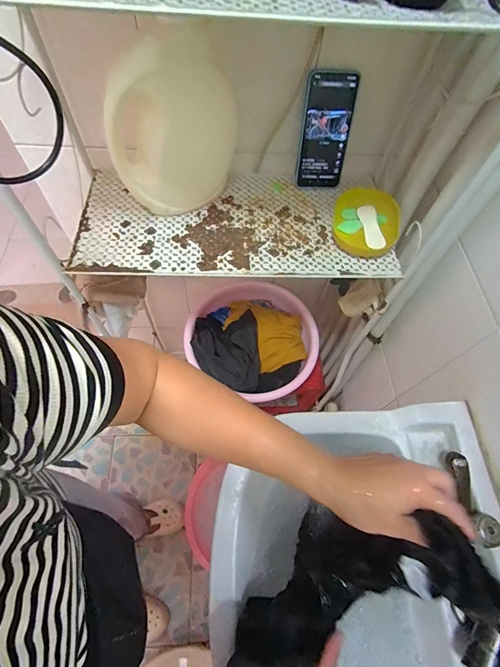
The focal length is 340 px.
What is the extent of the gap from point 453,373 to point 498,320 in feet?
0.433

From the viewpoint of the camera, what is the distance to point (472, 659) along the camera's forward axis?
1.221 feet

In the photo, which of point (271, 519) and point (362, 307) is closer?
point (271, 519)

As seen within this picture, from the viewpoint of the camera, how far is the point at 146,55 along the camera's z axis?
0.391m

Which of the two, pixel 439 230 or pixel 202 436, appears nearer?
pixel 202 436

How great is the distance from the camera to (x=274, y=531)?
1.695 feet

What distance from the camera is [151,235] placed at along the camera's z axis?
0.557 metres

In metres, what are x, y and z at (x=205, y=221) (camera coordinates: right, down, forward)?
(-0.076, -0.191, 0.575)

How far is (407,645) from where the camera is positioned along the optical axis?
1.521 feet

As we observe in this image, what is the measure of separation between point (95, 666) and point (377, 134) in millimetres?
834

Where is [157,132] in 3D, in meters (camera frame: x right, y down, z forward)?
(-0.125, -0.271, 0.455)

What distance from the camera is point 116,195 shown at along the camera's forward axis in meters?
0.599

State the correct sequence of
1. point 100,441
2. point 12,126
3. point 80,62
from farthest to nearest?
point 100,441 → point 12,126 → point 80,62

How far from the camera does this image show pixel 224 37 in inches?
16.07

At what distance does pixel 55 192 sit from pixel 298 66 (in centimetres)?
52.0

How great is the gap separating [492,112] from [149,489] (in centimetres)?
137.4

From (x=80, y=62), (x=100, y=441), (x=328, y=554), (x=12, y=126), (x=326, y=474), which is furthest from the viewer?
(x=100, y=441)

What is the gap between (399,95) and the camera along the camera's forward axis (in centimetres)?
54.9

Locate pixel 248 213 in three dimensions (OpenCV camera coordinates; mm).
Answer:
(-2, -210, 589)

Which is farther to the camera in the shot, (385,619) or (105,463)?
(105,463)

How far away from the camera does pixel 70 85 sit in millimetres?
521

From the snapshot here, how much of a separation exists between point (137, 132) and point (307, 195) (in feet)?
1.030

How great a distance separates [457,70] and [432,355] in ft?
1.492
